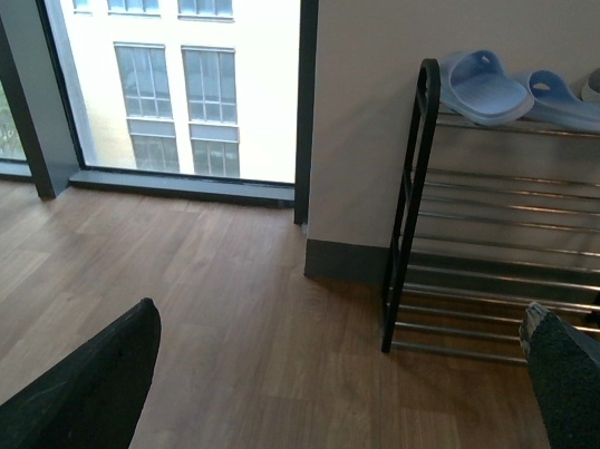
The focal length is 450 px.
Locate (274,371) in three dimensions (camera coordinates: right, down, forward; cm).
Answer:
(-4.3, 25.3, 76.5)

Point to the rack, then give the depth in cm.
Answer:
[408,205], 69.5 cm

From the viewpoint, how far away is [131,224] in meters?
1.150

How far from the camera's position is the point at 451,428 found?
0.687 m

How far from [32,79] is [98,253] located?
58.8 centimetres

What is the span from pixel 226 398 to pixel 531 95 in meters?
0.625

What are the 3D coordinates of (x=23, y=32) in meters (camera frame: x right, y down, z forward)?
(-0.745, -0.518, 1.181)

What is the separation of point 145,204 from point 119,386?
123.6cm

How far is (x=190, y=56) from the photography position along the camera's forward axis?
128.1 centimetres

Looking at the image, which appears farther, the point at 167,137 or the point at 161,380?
the point at 167,137

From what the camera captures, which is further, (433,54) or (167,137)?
(167,137)

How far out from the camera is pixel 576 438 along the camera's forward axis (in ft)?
0.263

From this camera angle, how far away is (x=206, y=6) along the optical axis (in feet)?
3.924

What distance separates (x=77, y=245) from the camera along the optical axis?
106.5 centimetres

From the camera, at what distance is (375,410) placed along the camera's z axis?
711 mm

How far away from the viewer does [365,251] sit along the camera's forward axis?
969 millimetres

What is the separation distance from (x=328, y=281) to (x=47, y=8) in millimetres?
1071
